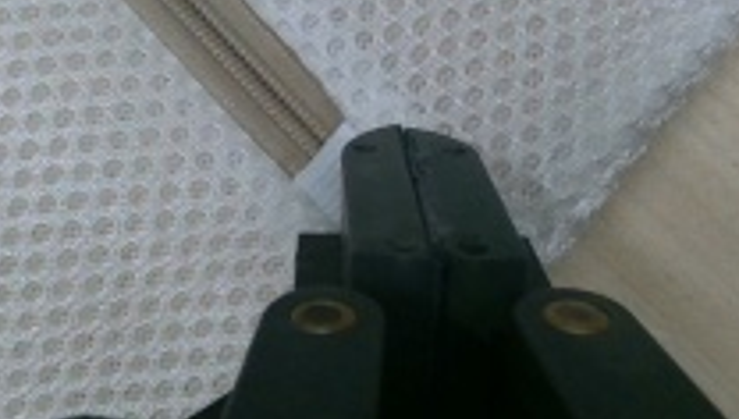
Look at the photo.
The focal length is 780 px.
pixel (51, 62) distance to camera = 5in
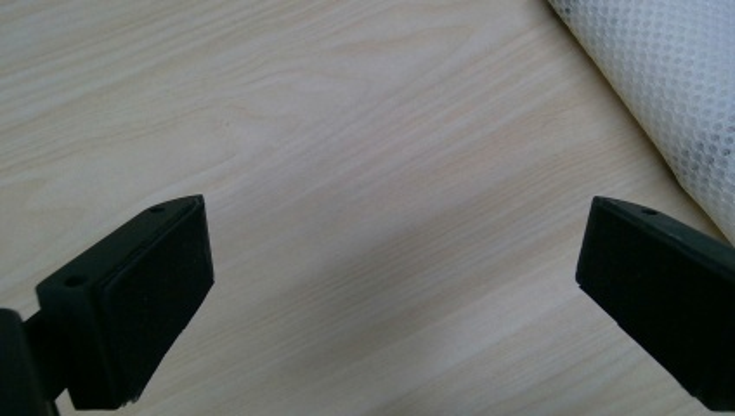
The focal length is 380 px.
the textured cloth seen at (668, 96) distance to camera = 6in
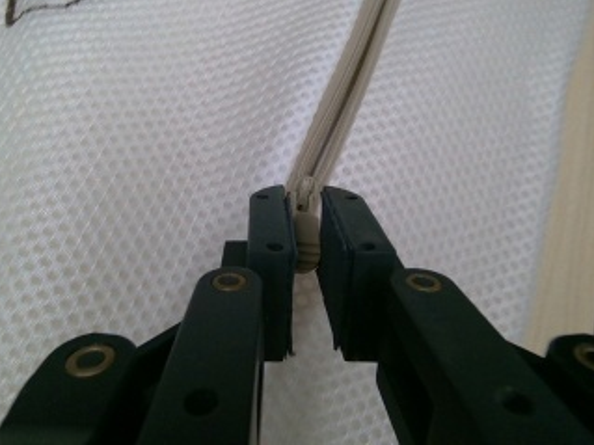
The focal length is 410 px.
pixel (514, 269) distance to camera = 6in
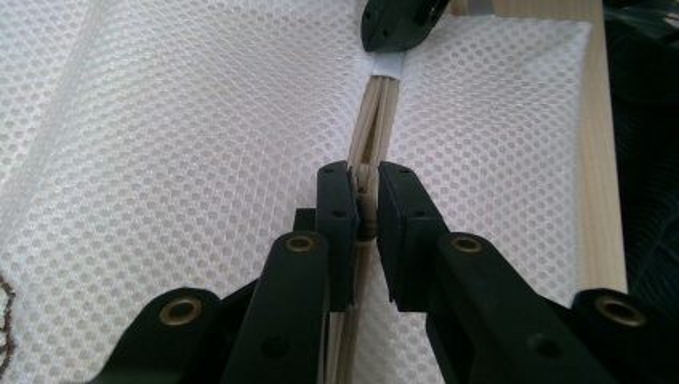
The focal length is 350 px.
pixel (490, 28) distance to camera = 6in
